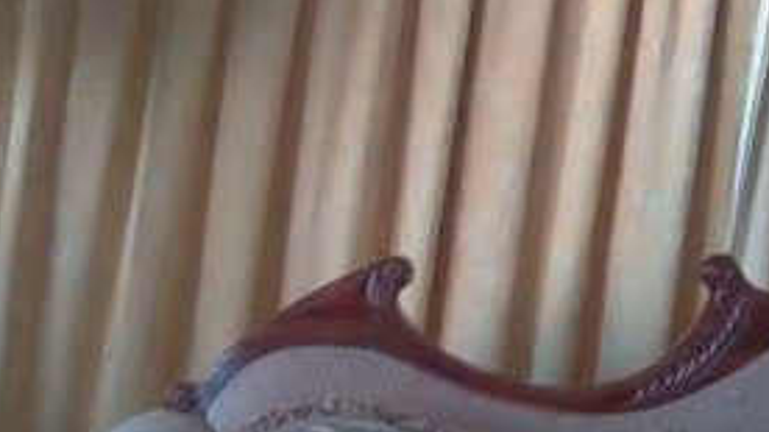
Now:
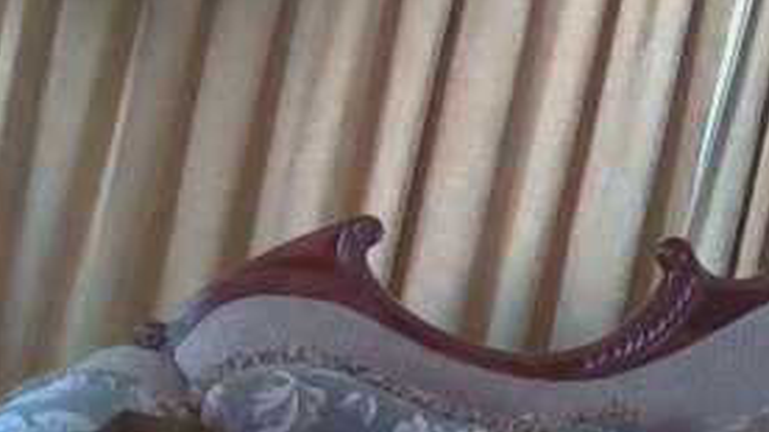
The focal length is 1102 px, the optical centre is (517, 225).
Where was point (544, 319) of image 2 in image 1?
[589, 350]
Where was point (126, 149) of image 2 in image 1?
[147, 207]
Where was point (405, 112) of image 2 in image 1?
[428, 148]
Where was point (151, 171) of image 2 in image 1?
[174, 228]
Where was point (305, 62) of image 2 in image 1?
[322, 105]
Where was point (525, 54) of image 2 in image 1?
[547, 78]
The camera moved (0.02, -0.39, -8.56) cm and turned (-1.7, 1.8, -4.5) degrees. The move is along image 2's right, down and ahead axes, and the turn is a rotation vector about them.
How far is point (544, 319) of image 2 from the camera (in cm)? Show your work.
Same point in image 1: (589, 350)
Lens distortion: small
With the camera's turn undone = (589, 350) rotated by (1.7, -1.8, 4.5) degrees = (545, 321)
Parallax in y = 321 − 319 = 2 px, too small to triangulate
Depth by eye ≈ 255.0 cm
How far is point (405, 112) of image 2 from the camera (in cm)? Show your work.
Same point in image 1: (428, 148)
Lens distortion: small
With the camera's turn undone = (428, 148) rotated by (1.7, -1.8, 4.5) degrees = (400, 107)
Parallax in x = 400 − 405 = -5 px, too small to triangulate
Depth by eye ≈ 246.1 cm
